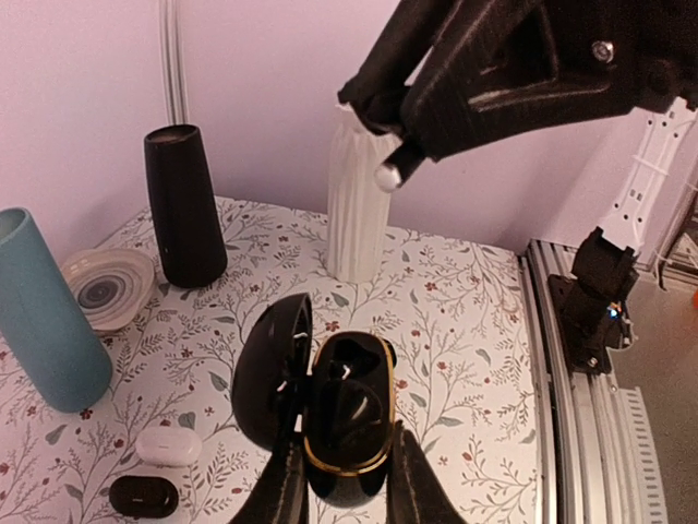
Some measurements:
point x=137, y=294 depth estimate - 18.2 inches.
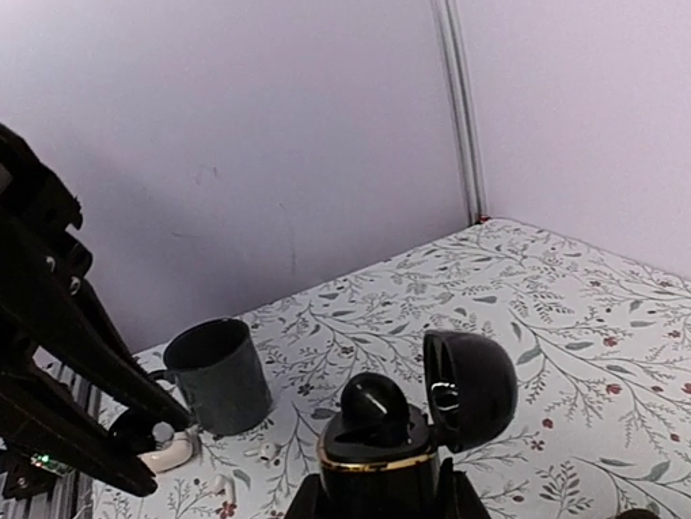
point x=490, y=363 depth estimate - 2.9 inches.
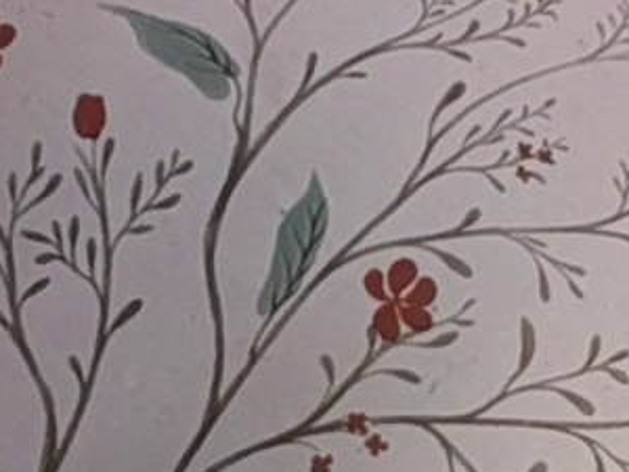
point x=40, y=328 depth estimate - 4.4 inches.
